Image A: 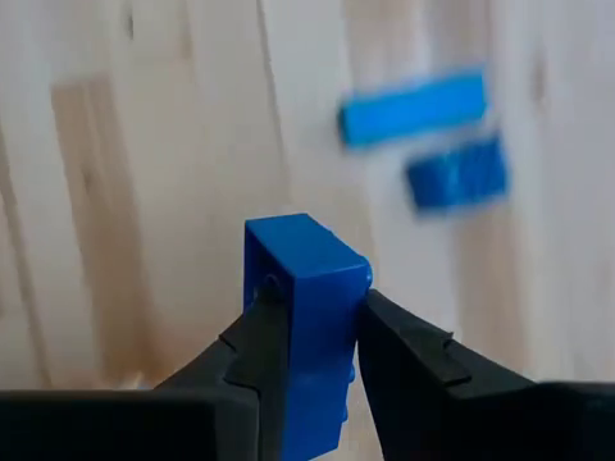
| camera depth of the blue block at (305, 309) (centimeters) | 9 |
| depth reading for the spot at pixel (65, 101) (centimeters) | 24 |
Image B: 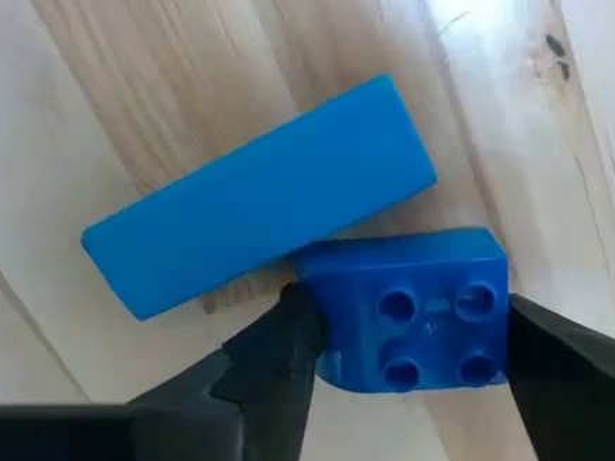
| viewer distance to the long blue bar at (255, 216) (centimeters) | 9 |
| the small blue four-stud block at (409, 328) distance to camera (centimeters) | 9 |
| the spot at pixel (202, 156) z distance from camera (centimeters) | 10 |
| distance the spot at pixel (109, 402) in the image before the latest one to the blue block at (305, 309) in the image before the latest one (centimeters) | 6 |
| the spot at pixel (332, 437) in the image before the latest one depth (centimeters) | 11 |
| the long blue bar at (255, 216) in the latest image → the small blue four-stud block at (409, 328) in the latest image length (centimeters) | 4 |
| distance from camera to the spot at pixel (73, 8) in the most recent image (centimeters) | 10 |
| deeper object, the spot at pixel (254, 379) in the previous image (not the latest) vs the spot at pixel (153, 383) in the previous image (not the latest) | spot at pixel (153, 383) in the previous image (not the latest) |
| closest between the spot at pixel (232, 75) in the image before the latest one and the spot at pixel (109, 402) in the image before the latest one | spot at pixel (109, 402) in the image before the latest one |
